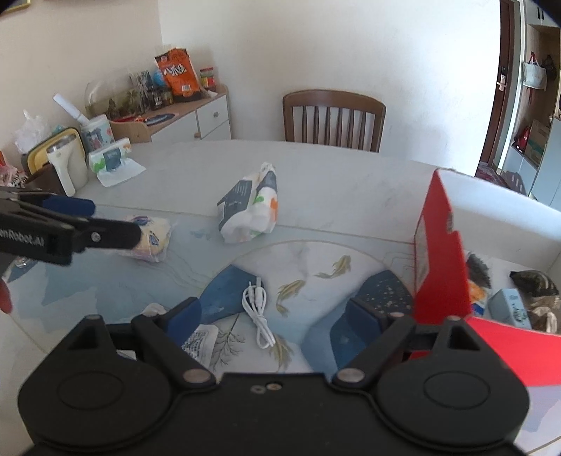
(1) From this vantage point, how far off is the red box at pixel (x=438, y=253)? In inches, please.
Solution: 8 in.
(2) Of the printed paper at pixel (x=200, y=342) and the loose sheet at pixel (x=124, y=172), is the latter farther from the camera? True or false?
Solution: True.
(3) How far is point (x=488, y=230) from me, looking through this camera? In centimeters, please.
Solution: 27 cm.
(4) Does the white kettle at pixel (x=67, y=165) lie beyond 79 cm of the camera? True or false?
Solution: False.
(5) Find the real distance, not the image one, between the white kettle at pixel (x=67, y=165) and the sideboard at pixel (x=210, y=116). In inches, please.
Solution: 28 in.
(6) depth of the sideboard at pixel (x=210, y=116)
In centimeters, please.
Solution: 102 cm.
